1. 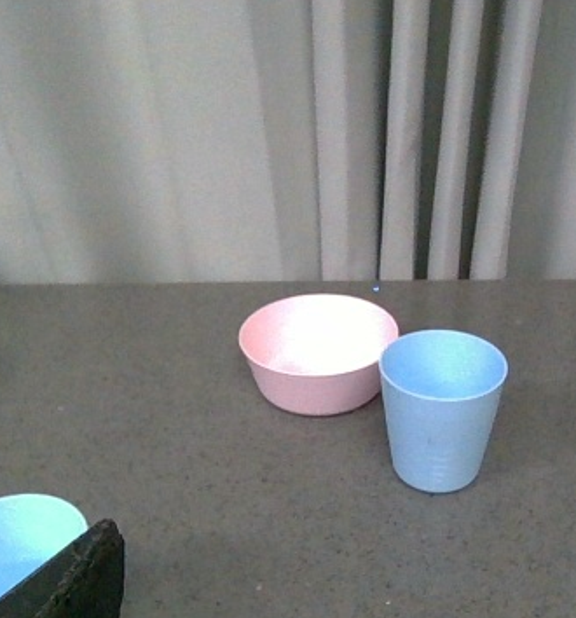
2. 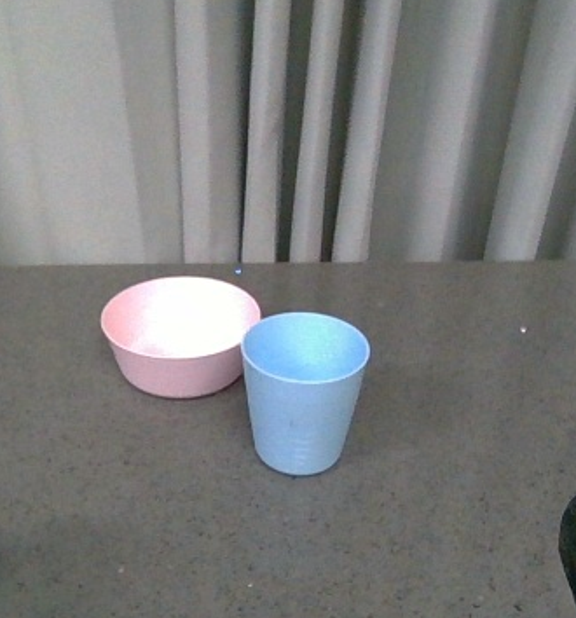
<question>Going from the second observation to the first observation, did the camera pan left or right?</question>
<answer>Left.</answer>
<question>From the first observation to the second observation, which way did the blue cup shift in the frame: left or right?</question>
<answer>Left.</answer>
